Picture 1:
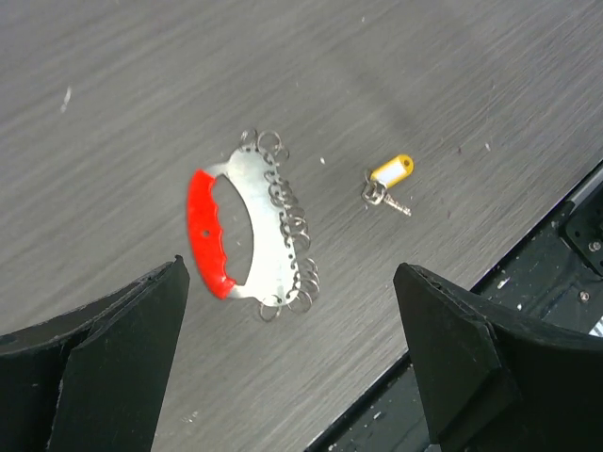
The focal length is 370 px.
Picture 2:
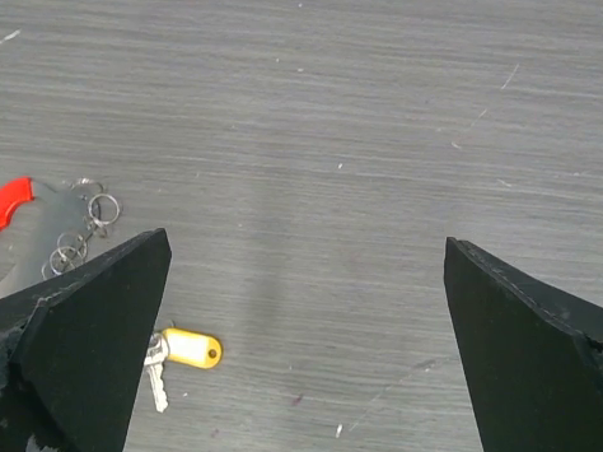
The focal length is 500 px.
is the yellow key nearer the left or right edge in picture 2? left
